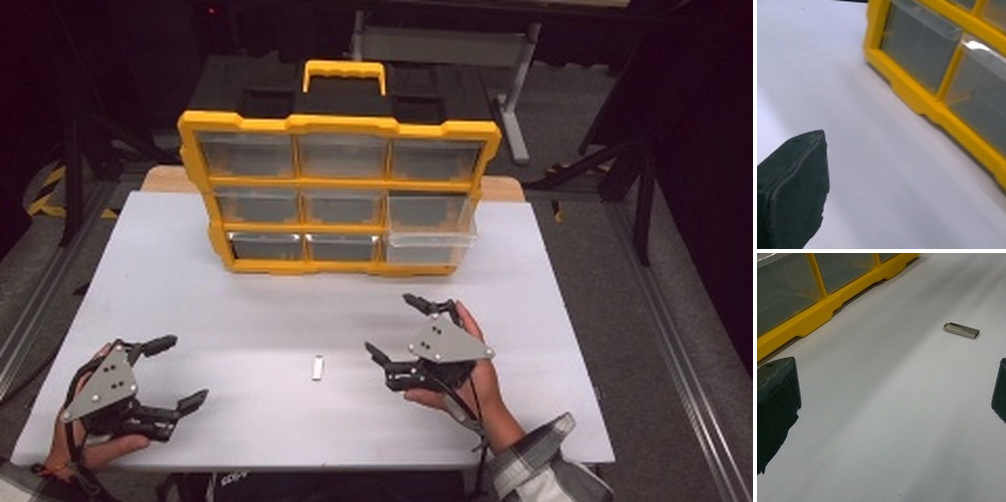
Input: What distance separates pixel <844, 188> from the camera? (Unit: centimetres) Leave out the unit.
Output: 22.2
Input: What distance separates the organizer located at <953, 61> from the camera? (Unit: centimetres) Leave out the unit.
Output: 27.8
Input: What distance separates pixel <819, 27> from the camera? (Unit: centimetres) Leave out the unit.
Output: 44.4
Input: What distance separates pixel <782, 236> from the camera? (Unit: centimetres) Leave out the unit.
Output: 6.9
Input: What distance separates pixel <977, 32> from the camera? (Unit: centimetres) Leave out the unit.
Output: 24.8
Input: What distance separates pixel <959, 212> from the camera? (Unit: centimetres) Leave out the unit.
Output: 22.7
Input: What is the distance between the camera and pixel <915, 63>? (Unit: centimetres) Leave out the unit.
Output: 32.7
